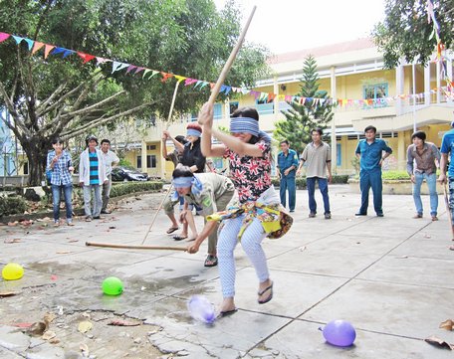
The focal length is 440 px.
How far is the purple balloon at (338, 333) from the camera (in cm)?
268.4
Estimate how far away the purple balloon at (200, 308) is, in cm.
315.8
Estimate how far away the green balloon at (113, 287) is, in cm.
387.9
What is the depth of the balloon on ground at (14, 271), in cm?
448.8
